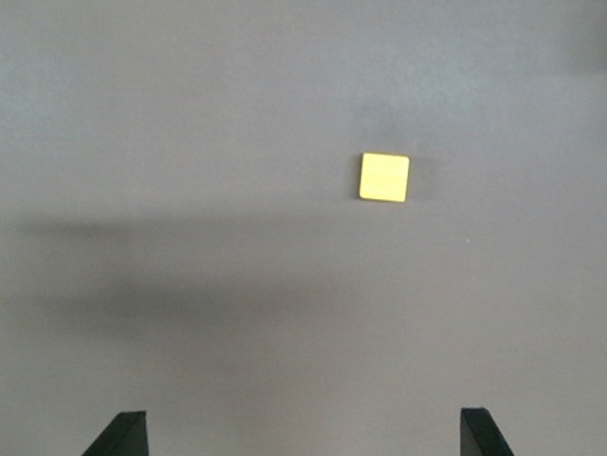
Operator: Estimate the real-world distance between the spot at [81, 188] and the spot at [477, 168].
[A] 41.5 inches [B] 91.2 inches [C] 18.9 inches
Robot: C
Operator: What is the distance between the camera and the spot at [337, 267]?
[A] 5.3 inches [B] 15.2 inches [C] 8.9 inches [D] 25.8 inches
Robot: D
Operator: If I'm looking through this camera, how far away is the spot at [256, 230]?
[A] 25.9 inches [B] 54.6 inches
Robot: A
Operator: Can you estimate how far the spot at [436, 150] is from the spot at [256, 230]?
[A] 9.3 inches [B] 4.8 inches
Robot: A
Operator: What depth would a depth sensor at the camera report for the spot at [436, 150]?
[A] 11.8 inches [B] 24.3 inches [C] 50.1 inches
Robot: B
